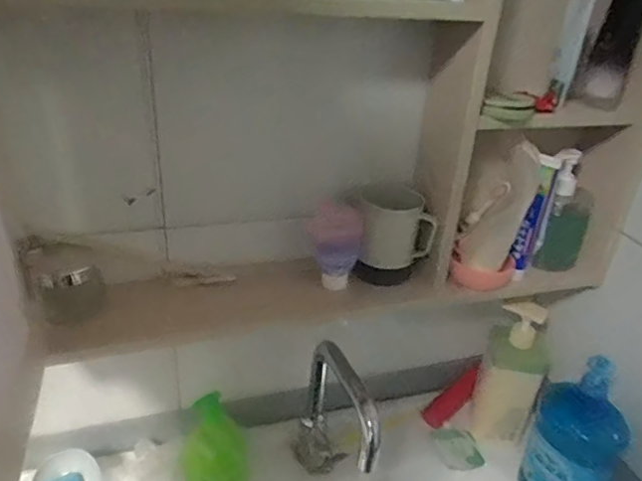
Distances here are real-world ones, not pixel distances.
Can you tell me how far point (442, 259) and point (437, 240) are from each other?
0.091ft

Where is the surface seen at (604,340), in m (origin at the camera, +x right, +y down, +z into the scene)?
(0.413, 0.146, 0.797)

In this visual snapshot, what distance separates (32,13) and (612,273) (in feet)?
2.54

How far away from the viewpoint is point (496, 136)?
658 millimetres

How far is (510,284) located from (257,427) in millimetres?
400

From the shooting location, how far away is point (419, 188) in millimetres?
711

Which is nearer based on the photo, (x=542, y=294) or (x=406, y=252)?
(x=406, y=252)

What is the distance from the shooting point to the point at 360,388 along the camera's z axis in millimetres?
633

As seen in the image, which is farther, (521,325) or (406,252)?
(521,325)

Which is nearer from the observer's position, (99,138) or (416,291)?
(99,138)

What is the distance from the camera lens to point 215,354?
75.6 centimetres

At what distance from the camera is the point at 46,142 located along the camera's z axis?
585 mm

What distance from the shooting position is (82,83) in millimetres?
580

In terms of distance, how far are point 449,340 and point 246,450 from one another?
0.35 meters

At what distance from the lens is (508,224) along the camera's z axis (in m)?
0.67

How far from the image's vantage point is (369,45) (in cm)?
69.9

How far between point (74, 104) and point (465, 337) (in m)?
0.63

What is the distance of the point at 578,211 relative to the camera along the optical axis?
0.76 meters

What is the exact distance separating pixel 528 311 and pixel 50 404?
66.2cm

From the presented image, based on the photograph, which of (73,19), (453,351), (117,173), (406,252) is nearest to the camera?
(73,19)

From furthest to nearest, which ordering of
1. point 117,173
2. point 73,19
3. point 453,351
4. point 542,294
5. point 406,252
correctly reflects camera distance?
1. point 453,351
2. point 542,294
3. point 406,252
4. point 117,173
5. point 73,19

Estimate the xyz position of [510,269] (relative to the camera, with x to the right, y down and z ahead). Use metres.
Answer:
(0.247, 0.038, 0.717)

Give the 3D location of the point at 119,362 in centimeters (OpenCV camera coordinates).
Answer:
(-26.6, 16.1, 74.3)
